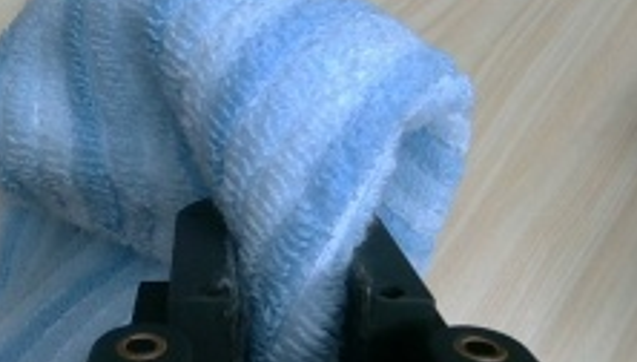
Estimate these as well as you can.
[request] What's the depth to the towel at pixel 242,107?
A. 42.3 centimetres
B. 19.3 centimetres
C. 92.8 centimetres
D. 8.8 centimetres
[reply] D
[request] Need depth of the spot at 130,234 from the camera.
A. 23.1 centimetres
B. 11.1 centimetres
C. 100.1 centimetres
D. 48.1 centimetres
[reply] B
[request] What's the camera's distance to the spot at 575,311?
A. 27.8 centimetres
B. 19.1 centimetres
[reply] A
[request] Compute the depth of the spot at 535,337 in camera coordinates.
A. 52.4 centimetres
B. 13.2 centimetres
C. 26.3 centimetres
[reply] C
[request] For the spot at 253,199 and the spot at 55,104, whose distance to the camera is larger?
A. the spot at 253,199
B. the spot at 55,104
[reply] B
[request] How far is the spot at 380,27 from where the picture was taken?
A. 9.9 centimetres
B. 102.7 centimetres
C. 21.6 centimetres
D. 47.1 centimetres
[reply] A
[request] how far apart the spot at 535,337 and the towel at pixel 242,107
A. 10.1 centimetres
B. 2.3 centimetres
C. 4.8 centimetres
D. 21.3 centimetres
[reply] D
